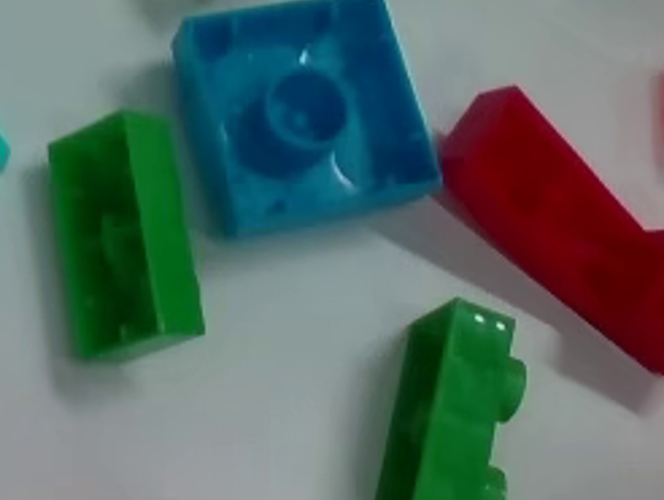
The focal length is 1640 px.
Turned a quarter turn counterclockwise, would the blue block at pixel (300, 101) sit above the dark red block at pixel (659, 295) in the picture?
no

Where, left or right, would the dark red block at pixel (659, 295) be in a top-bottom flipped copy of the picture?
right

